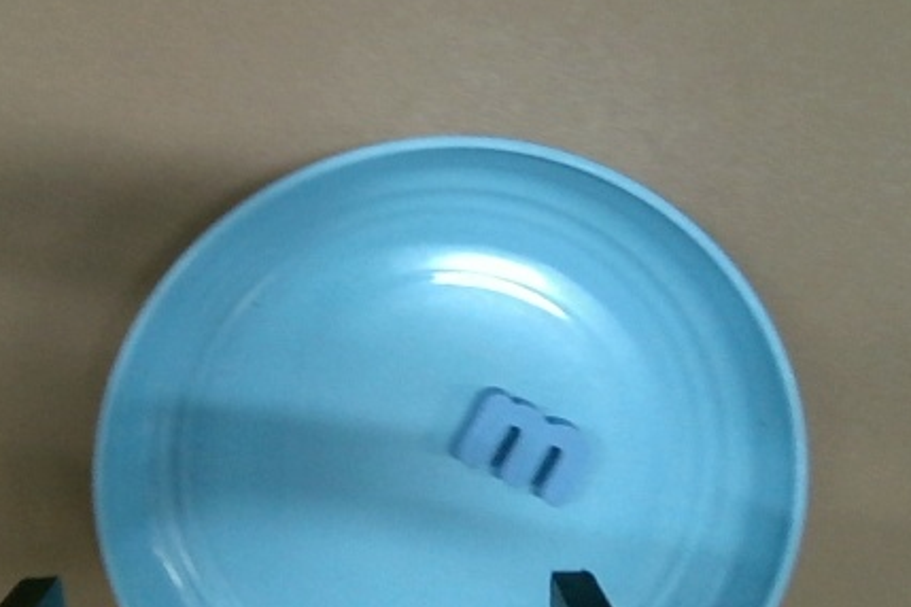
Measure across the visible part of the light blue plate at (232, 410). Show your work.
Real span ≈ 19.4 cm
Opposite edges: (94, 464), (805, 464)
Span in pixels = 805 - 94 = 711 px
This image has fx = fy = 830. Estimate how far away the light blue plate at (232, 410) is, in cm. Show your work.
Depth = focal length · real span / span in pixels = 830 · 19.4 / 711 = 22.6 cm
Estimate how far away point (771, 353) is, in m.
0.219
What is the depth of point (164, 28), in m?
0.230
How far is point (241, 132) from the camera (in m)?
0.234
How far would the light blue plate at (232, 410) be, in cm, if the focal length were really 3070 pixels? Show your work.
Depth = focal length · real span / span in pixels = 3070 · 19.4 / 711 = 83.8 cm
